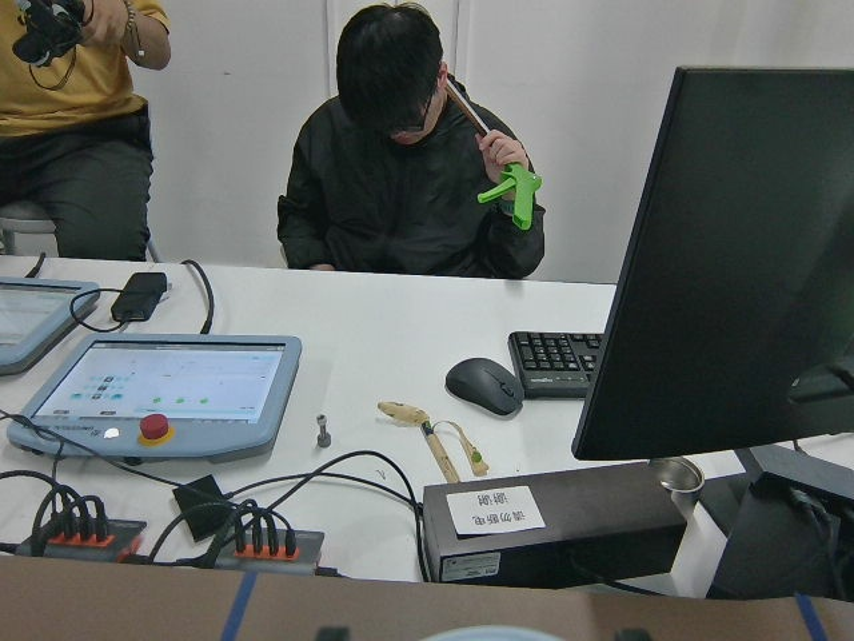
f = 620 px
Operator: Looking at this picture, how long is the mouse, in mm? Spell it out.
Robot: One hundred millimetres
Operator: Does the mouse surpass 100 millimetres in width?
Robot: No
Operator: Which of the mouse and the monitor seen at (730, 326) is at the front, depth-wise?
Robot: The monitor
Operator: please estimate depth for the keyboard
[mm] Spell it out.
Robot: Eight hundred forty-one millimetres
